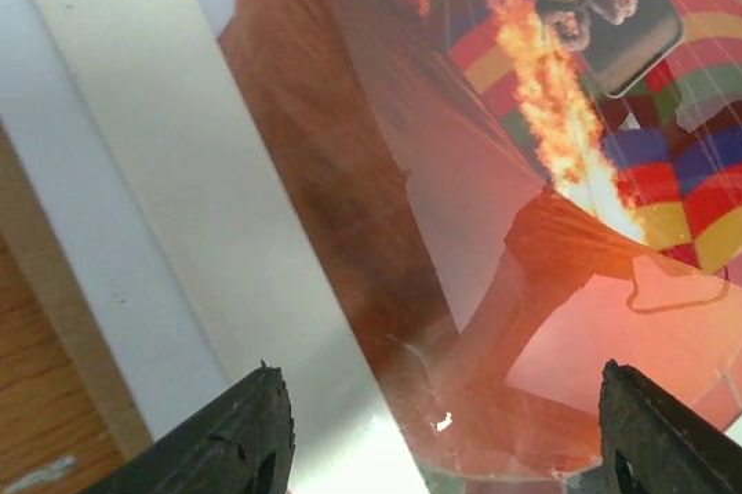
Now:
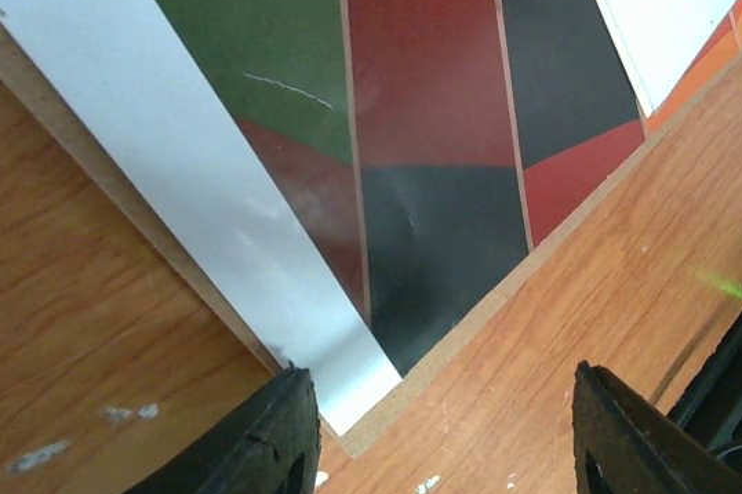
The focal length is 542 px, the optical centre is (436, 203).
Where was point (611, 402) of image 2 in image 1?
on the gripper
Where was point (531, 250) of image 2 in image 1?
out of view
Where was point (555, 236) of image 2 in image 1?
out of view
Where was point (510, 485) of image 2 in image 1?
out of view
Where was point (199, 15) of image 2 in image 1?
out of view
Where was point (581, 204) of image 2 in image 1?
out of view
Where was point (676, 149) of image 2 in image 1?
out of view
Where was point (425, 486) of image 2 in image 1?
out of view
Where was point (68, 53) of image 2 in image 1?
out of view
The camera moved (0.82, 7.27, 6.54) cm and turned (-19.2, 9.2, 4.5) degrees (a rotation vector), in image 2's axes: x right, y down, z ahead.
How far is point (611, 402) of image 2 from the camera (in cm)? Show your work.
Same point in image 1: it moves with the camera, so can't triangulate
Depth ≈ 7.5 cm
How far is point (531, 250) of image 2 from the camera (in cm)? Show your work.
Same point in image 1: out of view, so can't triangulate
Depth ≈ 13.0 cm
